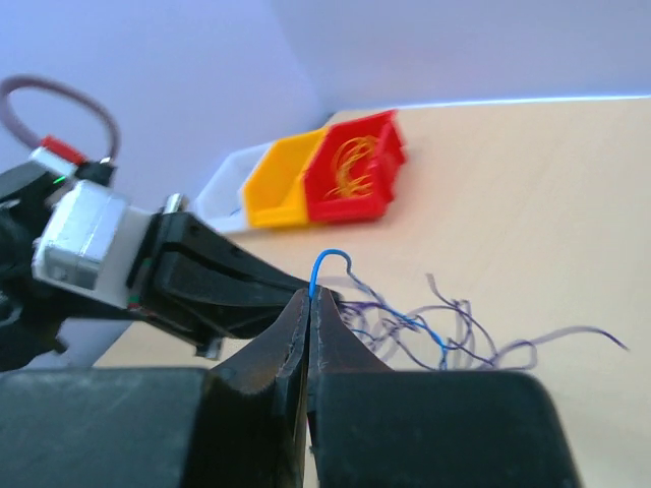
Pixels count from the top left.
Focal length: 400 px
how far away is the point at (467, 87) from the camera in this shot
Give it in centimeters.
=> Roughly 66.7 centimeters from the viewpoint.
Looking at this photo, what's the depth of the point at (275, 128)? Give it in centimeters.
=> Its depth is about 86.9 centimeters.
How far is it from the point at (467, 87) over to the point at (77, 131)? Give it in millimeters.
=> approx 634 millimeters
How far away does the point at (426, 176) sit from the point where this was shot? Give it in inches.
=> That's 23.3 inches.
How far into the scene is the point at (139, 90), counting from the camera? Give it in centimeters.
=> I'd say 67.4 centimeters.
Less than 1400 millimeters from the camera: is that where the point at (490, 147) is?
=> Yes.
